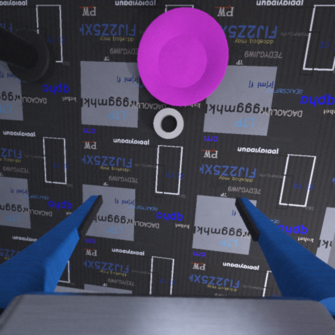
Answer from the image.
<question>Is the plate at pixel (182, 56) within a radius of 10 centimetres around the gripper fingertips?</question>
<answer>No.</answer>
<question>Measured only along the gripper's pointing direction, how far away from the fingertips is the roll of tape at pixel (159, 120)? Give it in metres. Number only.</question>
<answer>0.237</answer>
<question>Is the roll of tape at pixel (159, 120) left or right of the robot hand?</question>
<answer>left</answer>
